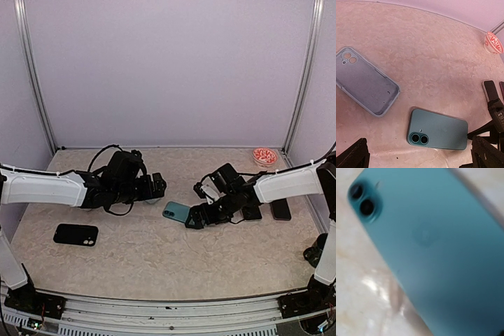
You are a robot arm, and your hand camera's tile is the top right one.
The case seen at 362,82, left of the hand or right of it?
Left!
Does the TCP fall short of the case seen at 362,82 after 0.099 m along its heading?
yes
